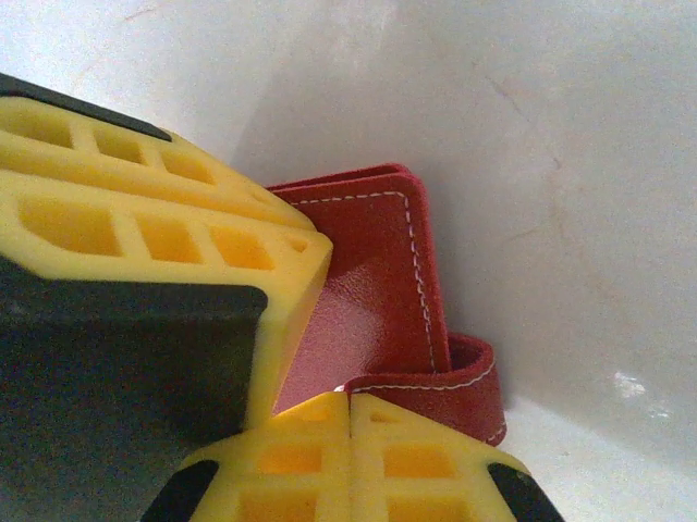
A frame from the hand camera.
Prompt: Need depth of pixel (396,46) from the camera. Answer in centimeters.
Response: Somewhere near 8.8cm.

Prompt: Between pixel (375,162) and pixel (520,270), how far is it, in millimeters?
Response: That's roughly 40mm.

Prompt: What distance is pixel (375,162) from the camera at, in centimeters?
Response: Depth: 9.8cm.

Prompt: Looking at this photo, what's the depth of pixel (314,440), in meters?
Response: Estimated at 0.071m.

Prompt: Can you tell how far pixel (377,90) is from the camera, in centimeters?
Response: I'd estimate 9.3cm.

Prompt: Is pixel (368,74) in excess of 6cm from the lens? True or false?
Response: True

